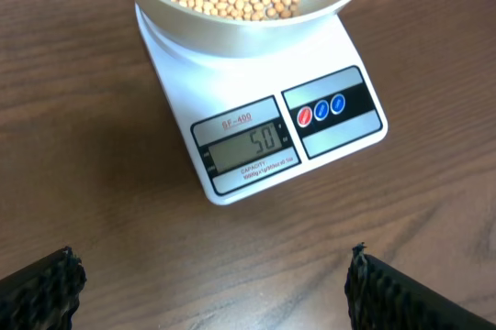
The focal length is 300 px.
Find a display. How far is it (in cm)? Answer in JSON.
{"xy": [256, 142], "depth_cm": 21.7}
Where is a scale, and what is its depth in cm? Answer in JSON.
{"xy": [279, 111], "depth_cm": 22.1}
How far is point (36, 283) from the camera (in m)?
0.077
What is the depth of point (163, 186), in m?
0.224
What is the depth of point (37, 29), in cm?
24.3
